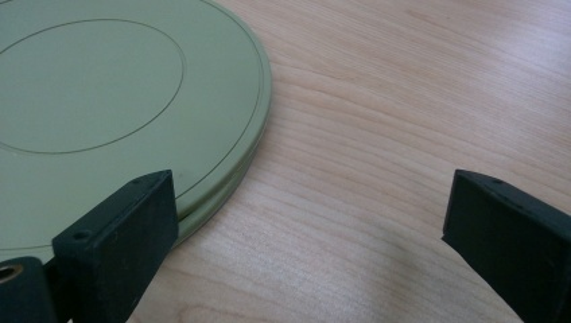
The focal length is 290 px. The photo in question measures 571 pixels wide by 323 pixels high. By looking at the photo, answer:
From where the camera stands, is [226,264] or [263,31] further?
[263,31]

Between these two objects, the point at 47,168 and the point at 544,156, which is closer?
the point at 47,168

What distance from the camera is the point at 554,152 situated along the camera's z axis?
145 millimetres

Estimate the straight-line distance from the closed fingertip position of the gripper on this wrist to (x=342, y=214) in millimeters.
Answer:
22

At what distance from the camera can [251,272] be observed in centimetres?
10.4

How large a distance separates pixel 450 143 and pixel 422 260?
0.063 meters

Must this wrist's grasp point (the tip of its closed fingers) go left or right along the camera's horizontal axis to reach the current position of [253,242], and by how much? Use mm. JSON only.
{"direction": "left", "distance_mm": 21}

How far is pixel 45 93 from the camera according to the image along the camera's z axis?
4.00 inches

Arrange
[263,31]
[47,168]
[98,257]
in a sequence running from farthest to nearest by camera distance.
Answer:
[263,31]
[47,168]
[98,257]

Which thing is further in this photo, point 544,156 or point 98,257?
point 544,156

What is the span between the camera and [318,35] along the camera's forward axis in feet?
0.590

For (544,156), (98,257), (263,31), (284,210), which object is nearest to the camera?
(98,257)

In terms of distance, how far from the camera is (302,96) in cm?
15.2

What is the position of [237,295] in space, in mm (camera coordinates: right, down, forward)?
(-16, 46, 100)

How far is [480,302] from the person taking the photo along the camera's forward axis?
0.105 m

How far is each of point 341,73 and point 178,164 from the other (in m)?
0.108

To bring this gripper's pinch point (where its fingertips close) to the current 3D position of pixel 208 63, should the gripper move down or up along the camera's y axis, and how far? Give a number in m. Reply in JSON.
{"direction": "up", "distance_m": 0.047}

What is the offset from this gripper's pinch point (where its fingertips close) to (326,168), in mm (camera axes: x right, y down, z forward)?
(9, -3, 17)

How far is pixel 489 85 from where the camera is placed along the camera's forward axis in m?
0.168

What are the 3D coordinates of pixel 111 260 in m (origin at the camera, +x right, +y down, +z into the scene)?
(-0.035, 0.020, 0.058)

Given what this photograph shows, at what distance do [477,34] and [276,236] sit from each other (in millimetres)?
194

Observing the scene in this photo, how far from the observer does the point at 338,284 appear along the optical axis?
104 mm

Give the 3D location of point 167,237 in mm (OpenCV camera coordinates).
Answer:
(-32, 21, 80)

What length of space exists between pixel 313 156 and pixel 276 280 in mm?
55

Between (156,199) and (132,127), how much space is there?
3.7 cm

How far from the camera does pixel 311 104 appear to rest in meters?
0.149
